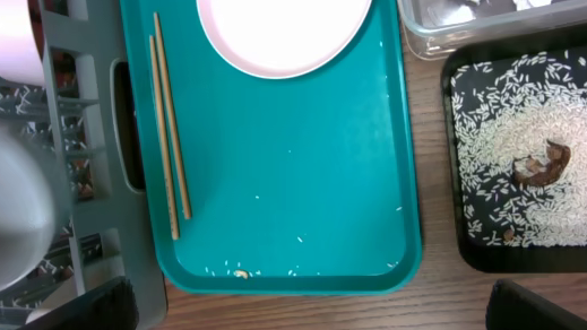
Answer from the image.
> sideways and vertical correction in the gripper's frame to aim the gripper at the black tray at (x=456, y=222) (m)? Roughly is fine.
Right by 0.13 m / down by 0.12 m
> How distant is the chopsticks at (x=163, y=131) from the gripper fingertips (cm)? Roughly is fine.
Approximately 38 cm
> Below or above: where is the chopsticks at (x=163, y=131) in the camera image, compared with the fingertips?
Above
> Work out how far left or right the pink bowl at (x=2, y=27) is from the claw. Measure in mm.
Left by 285 mm
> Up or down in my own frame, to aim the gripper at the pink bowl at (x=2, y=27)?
Up
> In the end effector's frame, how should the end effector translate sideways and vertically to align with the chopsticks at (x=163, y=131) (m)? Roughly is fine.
Left by 0.17 m / down by 0.07 m
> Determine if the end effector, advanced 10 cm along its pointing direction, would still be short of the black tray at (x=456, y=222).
Yes
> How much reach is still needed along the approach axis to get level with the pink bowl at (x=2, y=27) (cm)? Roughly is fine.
Approximately 28 cm
